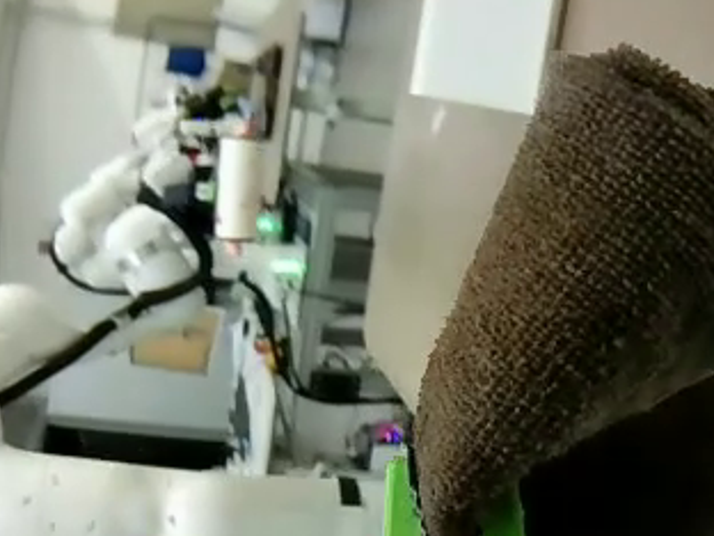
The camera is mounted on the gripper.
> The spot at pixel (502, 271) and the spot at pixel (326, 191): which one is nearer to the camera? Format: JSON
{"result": "spot at pixel (502, 271)"}
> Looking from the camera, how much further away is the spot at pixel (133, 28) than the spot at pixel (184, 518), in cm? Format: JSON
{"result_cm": 460.5}
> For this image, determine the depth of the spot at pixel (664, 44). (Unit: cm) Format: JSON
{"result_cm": 47.0}
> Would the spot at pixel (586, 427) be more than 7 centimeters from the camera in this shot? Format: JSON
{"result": true}
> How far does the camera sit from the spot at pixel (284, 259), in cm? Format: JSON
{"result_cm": 237.2}
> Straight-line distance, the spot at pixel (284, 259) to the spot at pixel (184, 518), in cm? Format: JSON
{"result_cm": 155.9}
